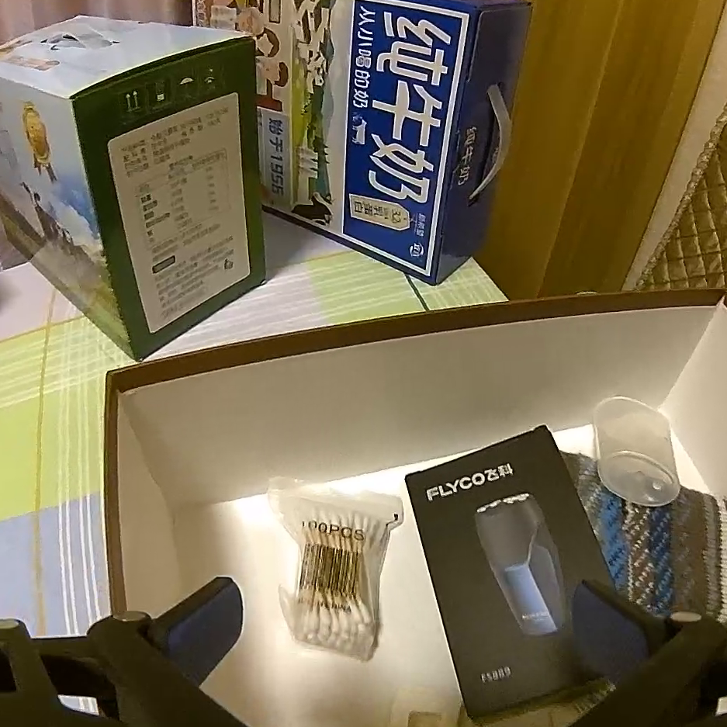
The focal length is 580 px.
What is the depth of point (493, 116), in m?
0.372
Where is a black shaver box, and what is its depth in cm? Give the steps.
Pixel: (507, 539)
Opposite edges: (435, 593), (599, 548)
Size in the image = √((599 - 435)² + (593 - 548)²) = 170 px
True size ≈ 7.9 cm
Depth = focal length × true size / size in the image = 580 × 7.9 / 170 = 27.0 cm
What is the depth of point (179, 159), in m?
0.303
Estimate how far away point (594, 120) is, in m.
0.618
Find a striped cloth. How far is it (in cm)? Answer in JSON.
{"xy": [676, 556], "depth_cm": 30.8}
